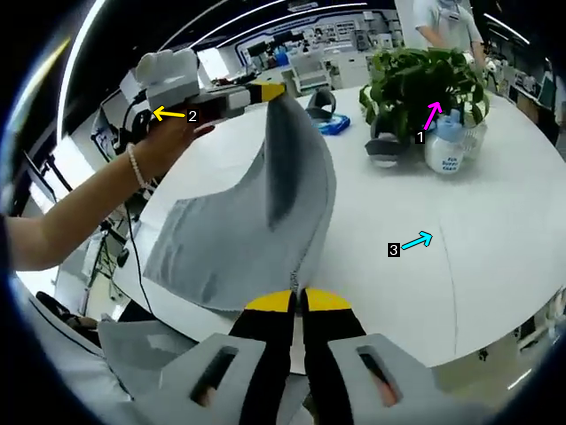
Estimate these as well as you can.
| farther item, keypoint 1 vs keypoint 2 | keypoint 1 |
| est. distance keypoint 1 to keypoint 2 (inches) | 19.9 |
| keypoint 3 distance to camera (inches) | 10.9 |
